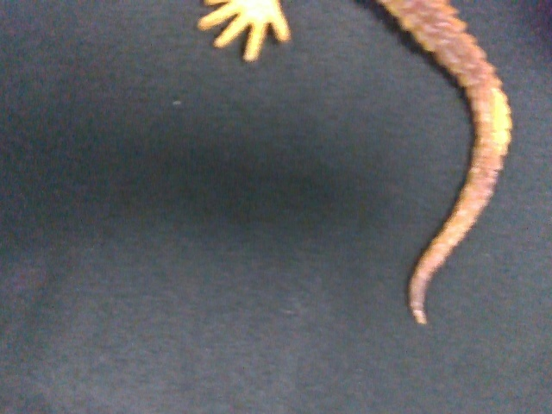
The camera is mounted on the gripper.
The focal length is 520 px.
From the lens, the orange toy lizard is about 164 millimeters away.
